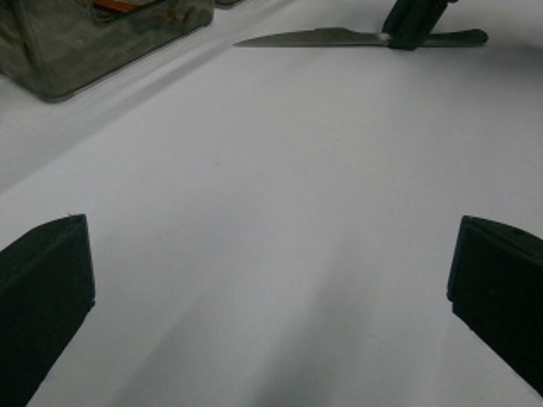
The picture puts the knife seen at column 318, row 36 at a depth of 12 inches.
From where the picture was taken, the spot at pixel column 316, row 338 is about 5 inches away.
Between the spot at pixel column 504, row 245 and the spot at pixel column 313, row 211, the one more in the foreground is the spot at pixel column 504, row 245.
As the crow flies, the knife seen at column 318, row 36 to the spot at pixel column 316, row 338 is 9 inches.
